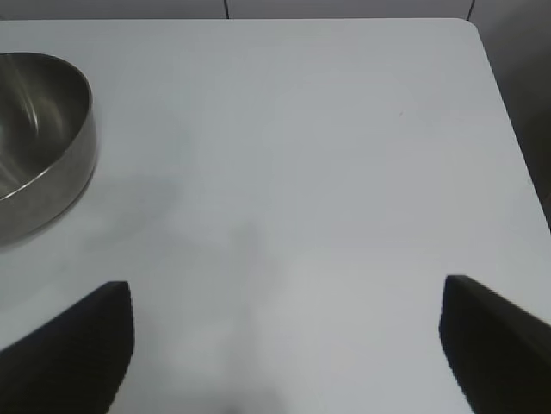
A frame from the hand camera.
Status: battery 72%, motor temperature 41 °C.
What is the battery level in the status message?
The battery level is 72%.
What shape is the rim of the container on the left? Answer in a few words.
Round, partly cut off
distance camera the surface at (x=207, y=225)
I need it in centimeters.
Roughly 41.2cm.
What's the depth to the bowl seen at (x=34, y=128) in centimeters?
Roughly 48.2cm.
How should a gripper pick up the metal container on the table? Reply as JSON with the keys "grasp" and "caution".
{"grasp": "pinch the rim with one finger inside and one outside", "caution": "keep it level and grip firmly, as smooth metal can slip"}
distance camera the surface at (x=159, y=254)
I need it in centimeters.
Roughly 39.0cm.
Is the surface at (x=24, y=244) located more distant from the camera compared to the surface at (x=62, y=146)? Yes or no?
No.
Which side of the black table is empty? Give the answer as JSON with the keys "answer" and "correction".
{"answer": "the right side", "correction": "the table is white or pale grey, not black"}
